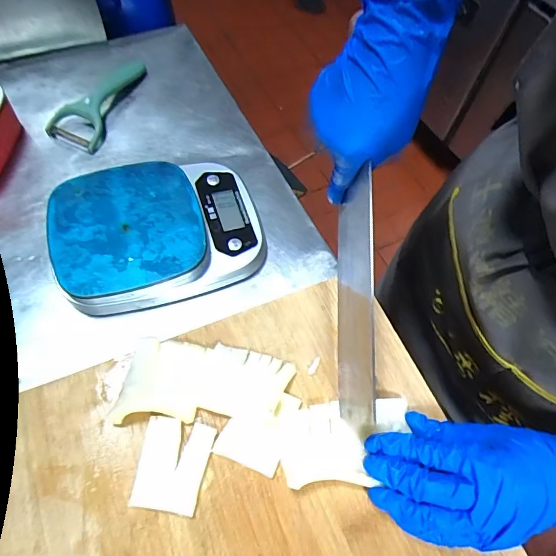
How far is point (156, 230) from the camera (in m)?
0.39
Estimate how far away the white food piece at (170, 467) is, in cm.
30.0
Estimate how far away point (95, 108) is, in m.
0.48
